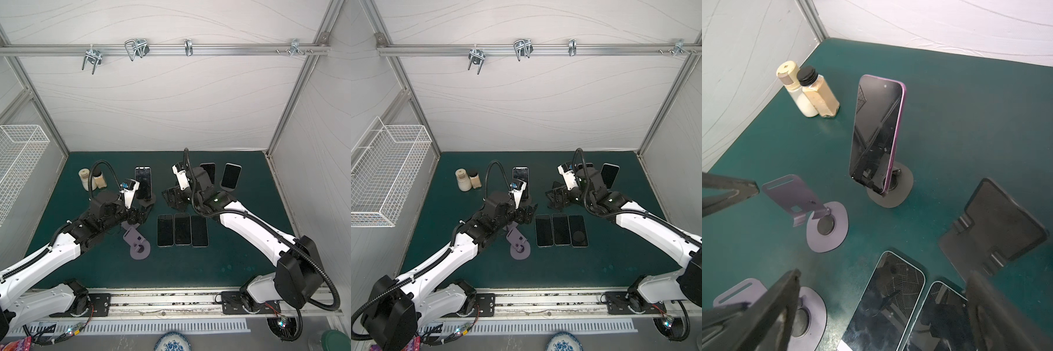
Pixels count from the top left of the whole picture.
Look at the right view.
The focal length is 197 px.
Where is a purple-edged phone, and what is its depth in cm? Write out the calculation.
Position in the image: (877, 131)
Edges: (866, 186), (883, 78)
Size in the image = sqrt((883 - 866)^2 + (186 - 78)^2) = 109 px
Physical size ≈ 14.4 cm
Depth = focal length * physical size / size in the image = 197 * 14.4 / 109 = 26.0 cm
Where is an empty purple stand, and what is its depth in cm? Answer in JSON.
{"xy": [810, 209], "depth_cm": 31.2}
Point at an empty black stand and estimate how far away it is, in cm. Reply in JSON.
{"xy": [992, 231], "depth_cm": 21.5}
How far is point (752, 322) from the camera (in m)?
0.06
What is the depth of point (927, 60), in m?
0.48
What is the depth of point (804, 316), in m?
0.29
